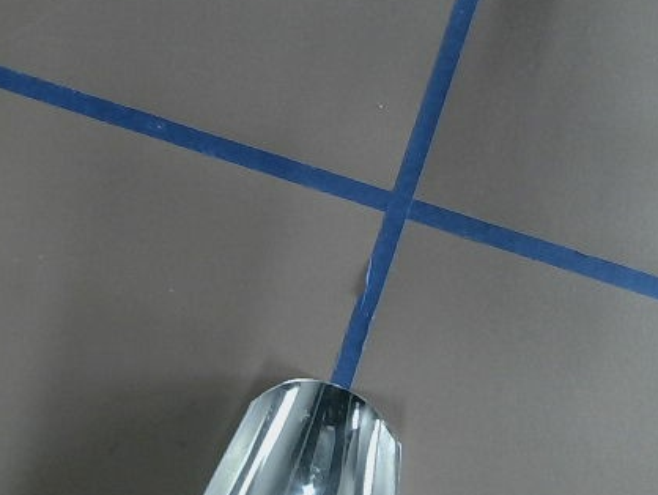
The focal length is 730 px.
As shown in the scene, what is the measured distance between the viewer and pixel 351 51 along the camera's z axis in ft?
1.12

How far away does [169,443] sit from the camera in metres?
0.34

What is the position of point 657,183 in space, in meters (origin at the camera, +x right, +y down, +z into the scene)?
(0.153, -0.030, 0.344)

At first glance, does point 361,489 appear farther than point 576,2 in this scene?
No

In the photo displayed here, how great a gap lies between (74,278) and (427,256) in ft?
0.54

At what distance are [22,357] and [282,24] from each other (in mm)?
197

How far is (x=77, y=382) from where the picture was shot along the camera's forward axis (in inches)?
13.28

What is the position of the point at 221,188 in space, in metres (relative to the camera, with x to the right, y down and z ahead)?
(-0.051, -0.028, 0.340)

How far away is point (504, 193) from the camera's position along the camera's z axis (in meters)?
0.34

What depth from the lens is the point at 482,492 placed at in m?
0.34

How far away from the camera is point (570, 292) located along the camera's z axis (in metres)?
0.34

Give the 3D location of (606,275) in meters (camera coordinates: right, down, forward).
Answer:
(0.130, 0.013, 0.343)

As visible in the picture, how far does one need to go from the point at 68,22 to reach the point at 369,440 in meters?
0.24

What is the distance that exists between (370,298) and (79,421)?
0.15 metres

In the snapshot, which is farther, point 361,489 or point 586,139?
point 586,139

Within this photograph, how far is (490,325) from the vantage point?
1.120 ft

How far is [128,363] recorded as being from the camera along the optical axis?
1.109ft

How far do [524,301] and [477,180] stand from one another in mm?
61

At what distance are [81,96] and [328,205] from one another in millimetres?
126

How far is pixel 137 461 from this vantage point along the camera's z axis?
0.34m
